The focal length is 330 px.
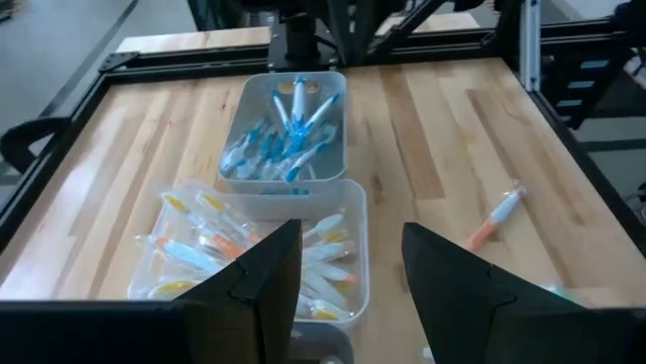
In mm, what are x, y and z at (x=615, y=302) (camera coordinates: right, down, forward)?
(282, 114, 315)

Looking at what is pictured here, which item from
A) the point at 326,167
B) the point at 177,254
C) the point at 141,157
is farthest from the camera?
the point at 141,157

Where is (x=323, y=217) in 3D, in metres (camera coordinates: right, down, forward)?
(-0.002, 0.037, 0.373)

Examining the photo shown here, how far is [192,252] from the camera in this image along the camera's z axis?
292 millimetres

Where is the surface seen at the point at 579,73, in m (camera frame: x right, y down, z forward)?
(0.483, -0.212, 0.613)

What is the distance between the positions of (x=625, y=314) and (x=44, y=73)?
132.93 inches

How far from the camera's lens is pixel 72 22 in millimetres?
2999

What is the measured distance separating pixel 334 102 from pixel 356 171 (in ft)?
0.32

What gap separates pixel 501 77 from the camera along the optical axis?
1.843 ft

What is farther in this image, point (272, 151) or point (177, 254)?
point (272, 151)

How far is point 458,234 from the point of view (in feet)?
1.23

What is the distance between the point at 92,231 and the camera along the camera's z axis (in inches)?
16.02

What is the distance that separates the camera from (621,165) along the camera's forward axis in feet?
4.95

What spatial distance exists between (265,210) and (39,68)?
3179mm

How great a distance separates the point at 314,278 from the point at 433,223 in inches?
6.40

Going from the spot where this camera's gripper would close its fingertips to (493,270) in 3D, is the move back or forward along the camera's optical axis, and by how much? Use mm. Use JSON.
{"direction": "back", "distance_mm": 39}

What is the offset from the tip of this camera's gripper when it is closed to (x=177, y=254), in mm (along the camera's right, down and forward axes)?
(-141, 42, 178)

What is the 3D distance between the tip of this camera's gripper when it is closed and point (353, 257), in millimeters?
226

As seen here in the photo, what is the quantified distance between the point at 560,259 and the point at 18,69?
3.56 metres

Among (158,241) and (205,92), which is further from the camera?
(205,92)

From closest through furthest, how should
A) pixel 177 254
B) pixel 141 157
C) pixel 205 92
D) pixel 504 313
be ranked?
pixel 504 313 < pixel 177 254 < pixel 141 157 < pixel 205 92

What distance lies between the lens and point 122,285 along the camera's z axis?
0.36m

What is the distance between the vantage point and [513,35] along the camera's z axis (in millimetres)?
562

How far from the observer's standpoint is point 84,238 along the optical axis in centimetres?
40.1

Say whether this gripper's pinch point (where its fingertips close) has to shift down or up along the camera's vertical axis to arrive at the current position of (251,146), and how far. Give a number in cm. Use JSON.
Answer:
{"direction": "up", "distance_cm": 6.5}

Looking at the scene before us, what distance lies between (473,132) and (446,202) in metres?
0.14

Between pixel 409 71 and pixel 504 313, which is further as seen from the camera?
pixel 409 71
